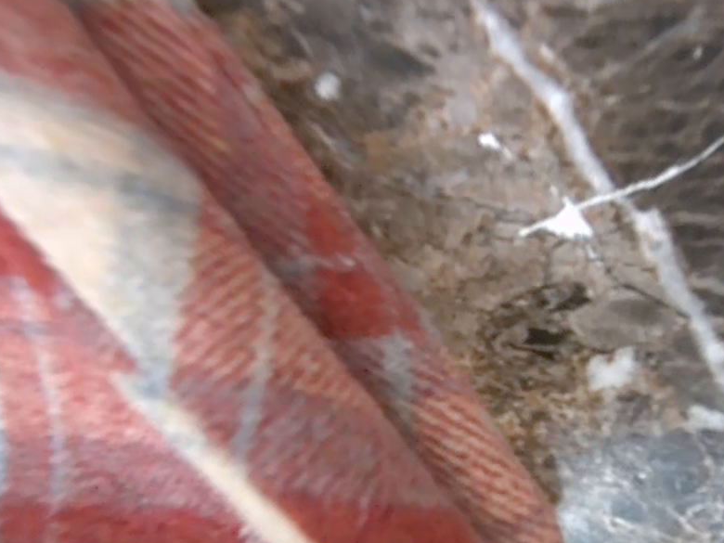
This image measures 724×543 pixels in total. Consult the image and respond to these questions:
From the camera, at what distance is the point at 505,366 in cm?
11.4

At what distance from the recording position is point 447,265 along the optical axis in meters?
0.112

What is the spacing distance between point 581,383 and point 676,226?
0.030 m

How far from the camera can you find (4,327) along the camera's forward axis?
0.372 feet

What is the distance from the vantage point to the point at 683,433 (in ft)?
0.356

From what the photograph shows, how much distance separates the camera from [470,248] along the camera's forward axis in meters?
0.110

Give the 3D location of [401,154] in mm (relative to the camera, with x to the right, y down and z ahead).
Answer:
(7, -18, 110)

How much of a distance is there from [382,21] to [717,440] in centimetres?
8.9

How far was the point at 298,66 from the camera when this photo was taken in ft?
0.364

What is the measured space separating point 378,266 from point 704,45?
0.194 ft

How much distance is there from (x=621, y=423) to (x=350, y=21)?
8.1cm

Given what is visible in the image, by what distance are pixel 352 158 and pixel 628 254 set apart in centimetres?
5.0

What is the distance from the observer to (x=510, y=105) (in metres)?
0.104

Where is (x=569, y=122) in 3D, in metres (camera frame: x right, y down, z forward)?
(0.034, -0.022, 0.102)

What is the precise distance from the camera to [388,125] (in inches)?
4.30

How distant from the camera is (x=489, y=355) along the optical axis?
114 mm

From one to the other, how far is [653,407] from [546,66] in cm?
5.8

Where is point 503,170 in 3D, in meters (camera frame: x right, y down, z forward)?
(0.024, -0.015, 0.106)
